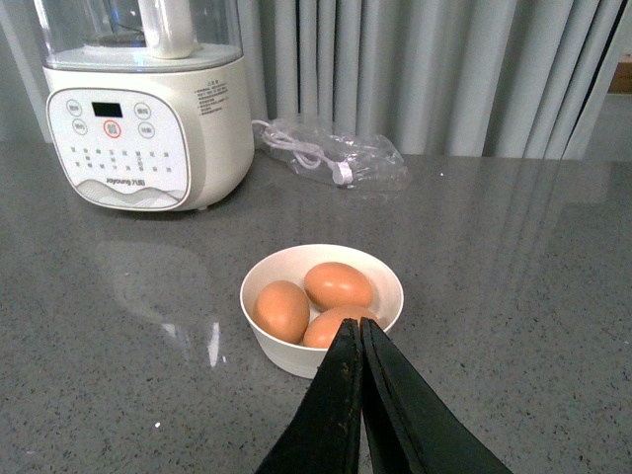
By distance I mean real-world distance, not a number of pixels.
Query: What's the as-the-crow-flies distance from the spot at pixel (83, 319) to the spot at pixel (416, 228)?
Result: 34.8 centimetres
Query: Does the spot at pixel (403, 238) sit beyond the 80 centimetres mark from the camera?
Result: nope
Query: Camera-wise, the spot at pixel (83, 319) or the spot at pixel (272, 412), which is closer?
Result: the spot at pixel (272, 412)
Query: depth of the spot at pixel (179, 386)
Result: 27.1 centimetres
Query: How far does the camera sit from the spot at pixel (416, 228)?
Result: 46.0 centimetres
Query: Distance of the spot at pixel (553, 80) from the lens?
Result: 59.8 centimetres
Query: Distance of the spot at pixel (427, 287) from the lens?
Result: 36.7 centimetres
